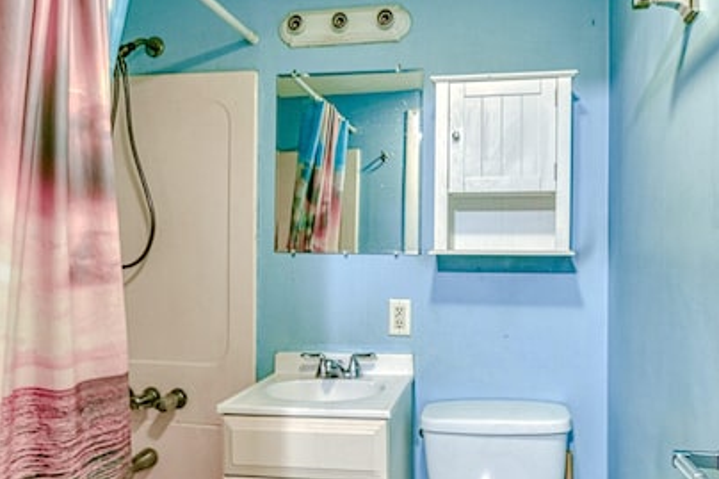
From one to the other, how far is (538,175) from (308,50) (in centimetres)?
96

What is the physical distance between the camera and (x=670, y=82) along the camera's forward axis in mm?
1015

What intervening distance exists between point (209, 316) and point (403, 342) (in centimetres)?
75

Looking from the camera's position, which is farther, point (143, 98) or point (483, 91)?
point (143, 98)

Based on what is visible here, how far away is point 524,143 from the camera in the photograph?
1.62 metres

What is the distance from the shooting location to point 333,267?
1.88 metres

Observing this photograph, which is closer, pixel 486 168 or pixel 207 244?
pixel 486 168

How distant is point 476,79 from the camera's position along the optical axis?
1.65m

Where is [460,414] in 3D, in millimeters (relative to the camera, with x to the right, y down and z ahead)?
(327, 560, 1576)

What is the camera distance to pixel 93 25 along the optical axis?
1141 mm

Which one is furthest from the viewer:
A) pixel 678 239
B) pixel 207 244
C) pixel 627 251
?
pixel 207 244

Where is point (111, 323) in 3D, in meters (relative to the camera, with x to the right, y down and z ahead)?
(-0.51, 0.18, 1.12)

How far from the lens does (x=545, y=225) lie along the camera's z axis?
5.58 feet

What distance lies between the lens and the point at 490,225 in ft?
5.75

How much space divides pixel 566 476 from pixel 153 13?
7.49 ft

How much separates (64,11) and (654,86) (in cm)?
125

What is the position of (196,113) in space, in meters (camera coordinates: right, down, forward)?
(-0.60, -0.47, 2.03)

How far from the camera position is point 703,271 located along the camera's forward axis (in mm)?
829

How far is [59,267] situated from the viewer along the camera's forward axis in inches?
40.2

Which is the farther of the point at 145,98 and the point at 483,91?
the point at 145,98

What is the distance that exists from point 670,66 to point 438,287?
100cm

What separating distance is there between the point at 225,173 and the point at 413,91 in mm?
765

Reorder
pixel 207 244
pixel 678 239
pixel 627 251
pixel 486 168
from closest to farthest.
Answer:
pixel 678 239, pixel 627 251, pixel 486 168, pixel 207 244
